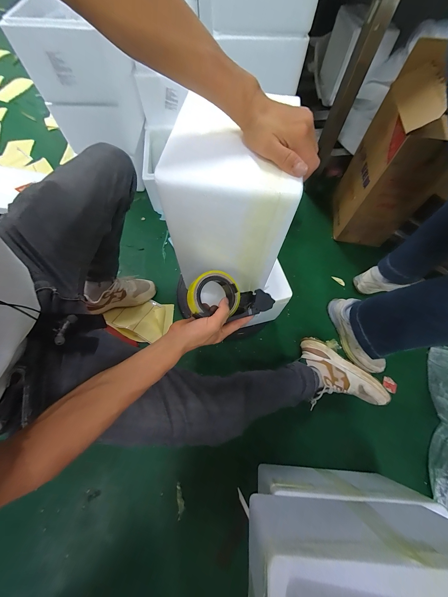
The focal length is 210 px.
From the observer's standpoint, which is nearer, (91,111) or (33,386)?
(33,386)

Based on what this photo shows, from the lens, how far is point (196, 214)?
1.149 ft

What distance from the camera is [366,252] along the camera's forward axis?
0.964 meters

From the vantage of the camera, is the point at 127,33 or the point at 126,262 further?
the point at 126,262

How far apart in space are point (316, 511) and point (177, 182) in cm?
57.4

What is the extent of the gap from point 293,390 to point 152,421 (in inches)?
14.60

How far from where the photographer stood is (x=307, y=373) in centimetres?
62.8

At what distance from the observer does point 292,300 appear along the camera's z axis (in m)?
0.843

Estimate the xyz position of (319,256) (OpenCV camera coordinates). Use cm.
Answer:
(41.8, -18.1, 93.4)

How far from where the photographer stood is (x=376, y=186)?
2.449ft

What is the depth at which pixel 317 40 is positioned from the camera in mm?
1199

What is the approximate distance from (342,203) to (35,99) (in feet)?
6.781

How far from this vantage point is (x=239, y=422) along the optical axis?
17.11 inches

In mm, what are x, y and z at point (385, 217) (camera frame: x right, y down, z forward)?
(621, -309, 822)

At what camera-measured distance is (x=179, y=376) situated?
43.7 cm

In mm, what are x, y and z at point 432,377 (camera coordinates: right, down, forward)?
(696, 263, 716)

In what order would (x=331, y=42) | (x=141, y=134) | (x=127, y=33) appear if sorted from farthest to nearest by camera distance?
(x=331, y=42)
(x=141, y=134)
(x=127, y=33)

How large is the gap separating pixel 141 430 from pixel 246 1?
1.007m

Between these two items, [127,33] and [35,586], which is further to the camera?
[35,586]

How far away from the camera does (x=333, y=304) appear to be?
79.2 cm

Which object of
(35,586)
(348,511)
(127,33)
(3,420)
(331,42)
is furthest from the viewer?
(331,42)

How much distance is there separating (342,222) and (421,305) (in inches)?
23.07

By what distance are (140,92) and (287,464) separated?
1.507 m
